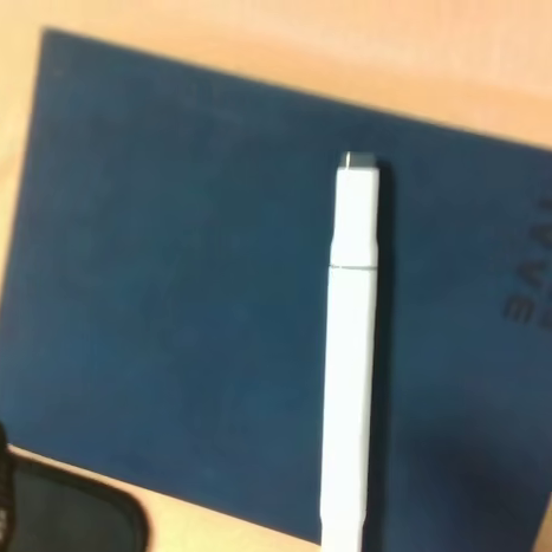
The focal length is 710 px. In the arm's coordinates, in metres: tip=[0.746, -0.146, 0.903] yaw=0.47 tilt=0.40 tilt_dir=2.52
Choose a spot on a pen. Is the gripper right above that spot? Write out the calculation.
Pen: at (351, 355)
Where the gripper would land: (337, 366)
Error right in the image ≈ 0.004 m
Error up in the image ≈ 0.004 m
Image right, in the arm's axes = (cos(yaw), sin(yaw)) = (cos(0.47), sin(0.47)) = (0.892, 0.453)
Image up, in the arm's axes = (-sin(yaw), cos(yaw)) = (-0.453, 0.892)
Move = error right · image right + error up · image up = 0.004 · (0.892, 0.453) + 0.004 · (-0.453, 0.892) = (0.002, 0.005) m
New position = tip + move = (0.746, -0.146) + (0.002, 0.005) = (0.748, -0.141) m
Distance to move = √(0.002² + 0.005²) = 0.005 m
Lined up (within 0.02 m)? 0.005 < 0.02, so yes
